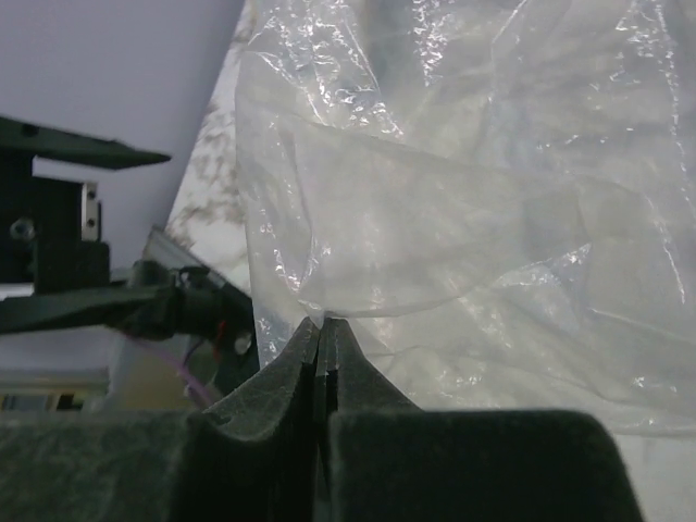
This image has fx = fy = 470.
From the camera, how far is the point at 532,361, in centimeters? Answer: About 35.1 cm.
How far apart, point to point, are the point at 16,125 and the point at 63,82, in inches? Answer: About 19.0 in.
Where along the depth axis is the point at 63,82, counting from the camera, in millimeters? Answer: About 682 mm.
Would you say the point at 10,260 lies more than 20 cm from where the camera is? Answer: Yep.
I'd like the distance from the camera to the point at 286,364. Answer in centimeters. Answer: About 10.0 cm.
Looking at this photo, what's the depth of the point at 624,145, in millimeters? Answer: About 335 mm.
